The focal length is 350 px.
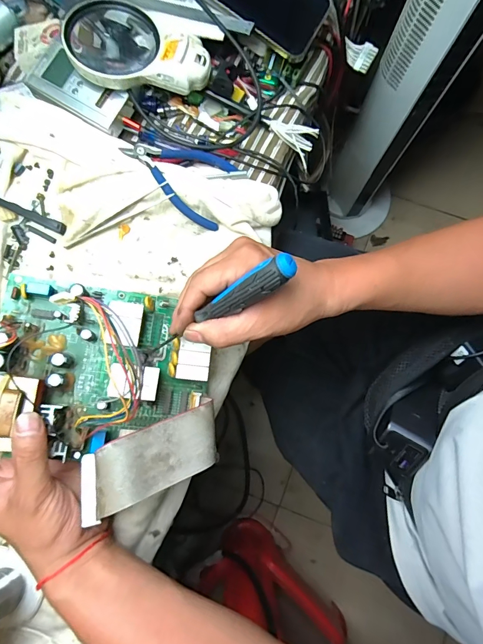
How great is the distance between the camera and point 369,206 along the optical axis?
1.045 meters

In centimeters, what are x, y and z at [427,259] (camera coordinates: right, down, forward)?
(16.1, -5.4, 30.4)

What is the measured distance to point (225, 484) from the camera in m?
0.931

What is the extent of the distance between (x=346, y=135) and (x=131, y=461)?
840mm

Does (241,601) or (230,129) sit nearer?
(230,129)

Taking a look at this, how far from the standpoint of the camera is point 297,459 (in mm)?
460

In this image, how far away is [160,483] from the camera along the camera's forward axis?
282 mm

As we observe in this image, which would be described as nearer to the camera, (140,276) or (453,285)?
(453,285)

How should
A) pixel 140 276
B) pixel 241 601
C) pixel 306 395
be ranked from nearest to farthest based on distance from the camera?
pixel 140 276, pixel 306 395, pixel 241 601

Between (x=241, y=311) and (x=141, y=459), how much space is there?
0.473 ft

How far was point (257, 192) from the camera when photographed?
375 millimetres

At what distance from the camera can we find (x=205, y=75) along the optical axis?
361 mm

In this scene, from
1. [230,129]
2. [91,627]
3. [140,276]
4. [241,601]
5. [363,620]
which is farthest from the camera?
[363,620]

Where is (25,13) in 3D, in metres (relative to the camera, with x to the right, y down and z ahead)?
(-0.260, -0.371, 0.424)

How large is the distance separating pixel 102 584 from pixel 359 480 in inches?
10.66

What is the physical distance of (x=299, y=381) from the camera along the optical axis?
19.52 inches

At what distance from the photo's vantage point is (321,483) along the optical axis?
43.6 centimetres

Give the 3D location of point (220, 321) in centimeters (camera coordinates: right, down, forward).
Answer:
(-1.7, -0.1, 27.4)

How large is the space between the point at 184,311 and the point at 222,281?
4.1 centimetres

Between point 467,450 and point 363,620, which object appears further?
point 363,620

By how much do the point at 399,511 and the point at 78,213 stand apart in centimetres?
46.8

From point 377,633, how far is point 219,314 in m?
1.019

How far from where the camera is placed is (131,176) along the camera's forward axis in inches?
13.85
